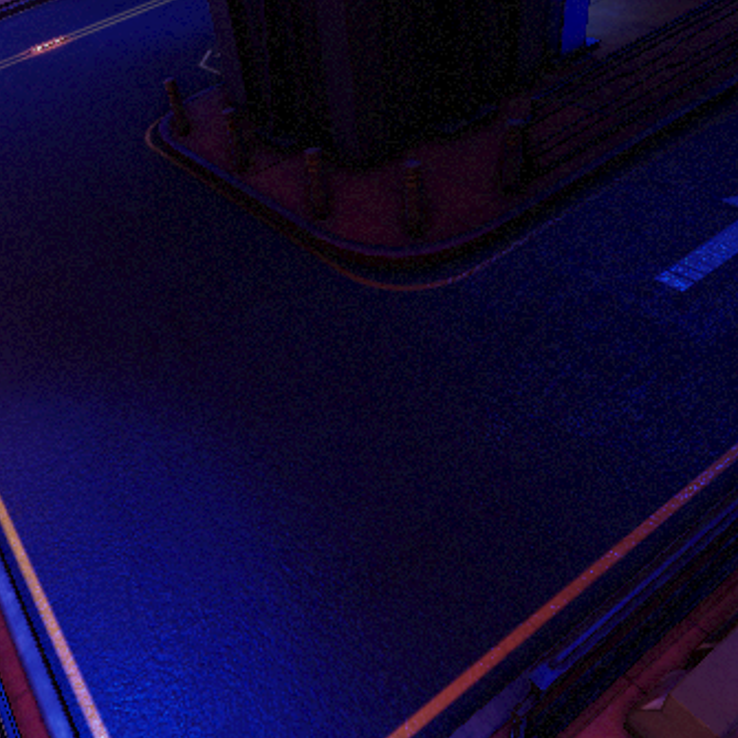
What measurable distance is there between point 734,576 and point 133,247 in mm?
8660

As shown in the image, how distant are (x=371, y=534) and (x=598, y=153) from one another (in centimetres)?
699

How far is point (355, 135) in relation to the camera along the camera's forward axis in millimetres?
10830

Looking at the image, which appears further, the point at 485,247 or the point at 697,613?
the point at 485,247

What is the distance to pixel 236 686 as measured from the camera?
5.81m

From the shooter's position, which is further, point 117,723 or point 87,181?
point 87,181

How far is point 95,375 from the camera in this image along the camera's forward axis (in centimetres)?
860

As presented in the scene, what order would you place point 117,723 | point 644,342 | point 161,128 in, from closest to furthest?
point 117,723 → point 644,342 → point 161,128

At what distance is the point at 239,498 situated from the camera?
23.4ft

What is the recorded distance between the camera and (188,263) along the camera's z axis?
10.2m

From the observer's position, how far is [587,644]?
452cm

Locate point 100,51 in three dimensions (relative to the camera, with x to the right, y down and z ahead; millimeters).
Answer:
(-7218, -8540, 17638)

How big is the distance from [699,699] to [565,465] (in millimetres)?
2763

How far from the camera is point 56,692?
5608 mm

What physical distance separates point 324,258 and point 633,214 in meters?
4.07

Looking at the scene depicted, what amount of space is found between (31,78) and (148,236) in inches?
382

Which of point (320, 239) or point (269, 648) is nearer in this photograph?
point (269, 648)

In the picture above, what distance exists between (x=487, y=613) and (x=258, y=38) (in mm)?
9906

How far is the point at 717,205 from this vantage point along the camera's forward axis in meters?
9.98

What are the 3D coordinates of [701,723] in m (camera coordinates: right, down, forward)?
(1.85, 2.03, 4.56)

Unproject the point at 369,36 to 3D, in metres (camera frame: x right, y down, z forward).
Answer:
(-0.06, -4.72, 9.96)

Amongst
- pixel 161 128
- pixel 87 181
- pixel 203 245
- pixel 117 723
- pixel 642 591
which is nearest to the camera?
pixel 642 591

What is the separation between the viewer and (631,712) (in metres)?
5.16
